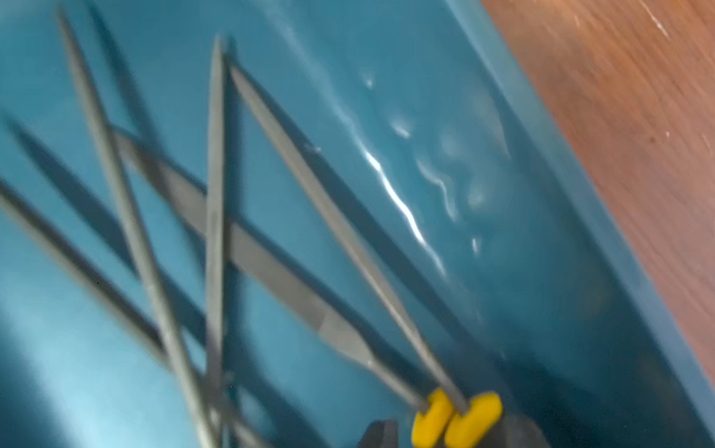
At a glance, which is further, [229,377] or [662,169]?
[662,169]

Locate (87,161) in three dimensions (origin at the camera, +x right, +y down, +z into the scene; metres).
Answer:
(-0.070, -0.016, 0.123)

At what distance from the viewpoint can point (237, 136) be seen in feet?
0.414

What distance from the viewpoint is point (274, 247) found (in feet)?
0.406

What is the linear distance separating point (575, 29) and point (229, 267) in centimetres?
14.9

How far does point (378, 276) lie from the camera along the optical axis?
0.404 ft

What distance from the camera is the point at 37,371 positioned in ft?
0.385

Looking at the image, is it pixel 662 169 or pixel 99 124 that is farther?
pixel 662 169

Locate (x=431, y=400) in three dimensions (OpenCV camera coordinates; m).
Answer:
(0.022, 0.048, 0.120)

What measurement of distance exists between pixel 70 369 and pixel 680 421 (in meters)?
0.141

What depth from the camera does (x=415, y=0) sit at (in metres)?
0.079

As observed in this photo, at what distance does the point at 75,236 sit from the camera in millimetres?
121

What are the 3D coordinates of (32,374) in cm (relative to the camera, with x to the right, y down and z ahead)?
(-7.7, 3.4, 11.7)

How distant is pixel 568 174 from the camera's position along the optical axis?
71 millimetres

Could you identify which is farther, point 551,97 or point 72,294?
point 551,97

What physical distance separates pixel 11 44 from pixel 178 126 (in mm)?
44

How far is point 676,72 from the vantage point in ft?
0.503

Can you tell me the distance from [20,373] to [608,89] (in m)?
0.201

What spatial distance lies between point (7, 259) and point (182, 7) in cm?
7.6

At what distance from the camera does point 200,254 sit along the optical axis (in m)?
0.122

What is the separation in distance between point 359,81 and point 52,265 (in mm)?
90
